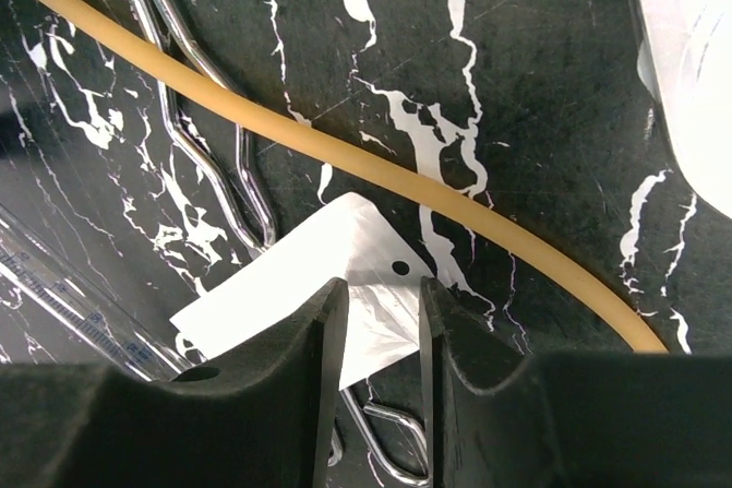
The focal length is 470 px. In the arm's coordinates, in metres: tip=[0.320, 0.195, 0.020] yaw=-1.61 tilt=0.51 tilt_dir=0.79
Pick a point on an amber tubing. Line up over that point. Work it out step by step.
Amber tubing: at (307, 140)
Where the gripper would land: (387, 278)
Error right in the picture ≈ -0.019 m
Error up in the picture ≈ 0.047 m
Picture right, in the arm's axes = (cos(yaw), sin(yaw)) = (cos(-1.61), sin(-1.61)) = (-0.039, -0.999)
Picture up, in the arm's axes = (-sin(yaw), cos(yaw)) = (0.999, -0.039)
Move = error right × picture right + error up × picture up = -0.019 × (-0.039, -0.999) + 0.047 × (0.999, -0.039) = (0.048, 0.017) m
Target = tip + move = (0.320, 0.195) + (0.048, 0.017) = (0.368, 0.212) m
Distance to move = √(0.048² + 0.017²) = 0.051 m
Already lined up (within 0.02 m)? 0.051 ≥ 0.02, so no
